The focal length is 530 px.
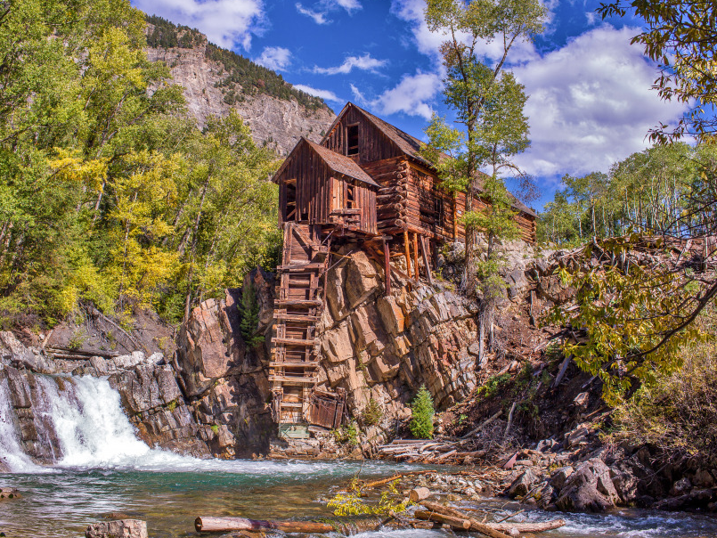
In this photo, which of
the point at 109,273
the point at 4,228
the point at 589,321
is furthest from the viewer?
the point at 109,273

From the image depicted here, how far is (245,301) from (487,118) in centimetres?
1618

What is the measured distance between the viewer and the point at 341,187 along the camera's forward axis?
26.8 metres

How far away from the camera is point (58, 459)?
19.3 metres

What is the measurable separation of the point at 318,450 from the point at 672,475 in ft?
49.4

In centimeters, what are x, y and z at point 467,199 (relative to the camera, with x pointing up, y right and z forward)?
(383, 598, 2967)

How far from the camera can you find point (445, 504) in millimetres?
12604

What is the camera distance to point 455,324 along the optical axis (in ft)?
85.6

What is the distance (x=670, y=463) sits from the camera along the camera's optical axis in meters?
12.6

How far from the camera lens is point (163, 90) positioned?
34.5 meters

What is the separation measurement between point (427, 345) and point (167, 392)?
12.7 meters

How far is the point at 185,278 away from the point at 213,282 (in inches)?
79.7

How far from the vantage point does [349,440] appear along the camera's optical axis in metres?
24.5

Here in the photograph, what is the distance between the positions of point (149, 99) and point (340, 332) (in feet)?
69.3

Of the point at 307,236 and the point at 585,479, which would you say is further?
the point at 307,236

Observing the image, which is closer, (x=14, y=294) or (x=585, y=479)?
(x=585, y=479)

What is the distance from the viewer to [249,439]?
85.1 ft

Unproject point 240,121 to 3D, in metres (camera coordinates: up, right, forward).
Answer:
(14.12, -11.36, 50.05)

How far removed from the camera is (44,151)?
84.3 ft

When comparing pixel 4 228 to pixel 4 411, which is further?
pixel 4 228

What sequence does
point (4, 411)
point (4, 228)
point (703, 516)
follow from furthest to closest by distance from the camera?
point (4, 228) → point (4, 411) → point (703, 516)

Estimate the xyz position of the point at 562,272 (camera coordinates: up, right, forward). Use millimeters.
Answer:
(-37, 2739, 7322)

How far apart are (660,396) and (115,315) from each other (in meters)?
26.6
